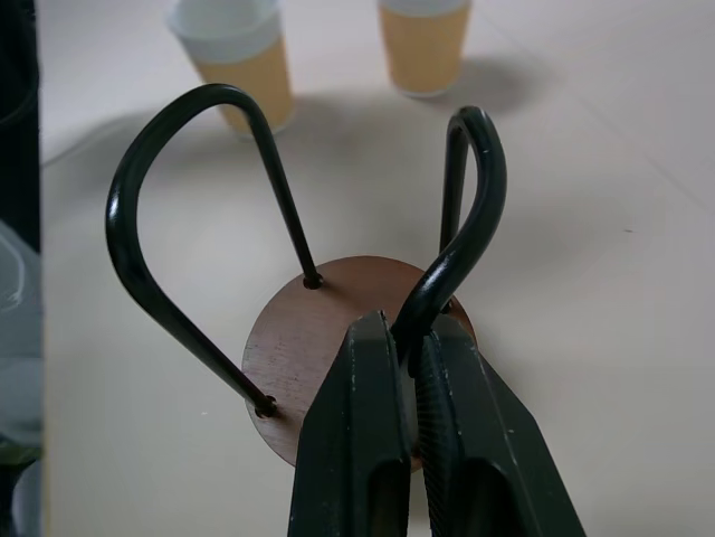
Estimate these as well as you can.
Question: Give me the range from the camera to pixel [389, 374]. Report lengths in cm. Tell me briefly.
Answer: The distance from the camera to pixel [389, 374] is 6.9 cm.

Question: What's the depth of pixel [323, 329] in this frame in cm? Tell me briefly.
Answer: The range from the camera to pixel [323, 329] is 16.3 cm.

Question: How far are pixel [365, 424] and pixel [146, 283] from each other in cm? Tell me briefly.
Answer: Pixel [365, 424] and pixel [146, 283] are 5.0 cm apart.

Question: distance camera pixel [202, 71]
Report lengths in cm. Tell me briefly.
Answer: Measured from the camera, pixel [202, 71] is 28.9 cm away.

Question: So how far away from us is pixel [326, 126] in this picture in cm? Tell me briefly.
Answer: In camera coordinates, pixel [326, 126] has a depth of 32.8 cm.

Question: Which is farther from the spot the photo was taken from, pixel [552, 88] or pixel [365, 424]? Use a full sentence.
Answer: In terms of distance to the camera, between pixel [552, 88] and pixel [365, 424] the larger belongs to pixel [552, 88].

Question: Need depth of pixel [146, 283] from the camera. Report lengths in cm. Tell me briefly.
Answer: The camera is separated from pixel [146, 283] by 8.3 cm.

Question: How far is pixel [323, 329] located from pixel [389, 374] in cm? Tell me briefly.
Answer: The distance of pixel [323, 329] from pixel [389, 374] is about 9.5 cm.

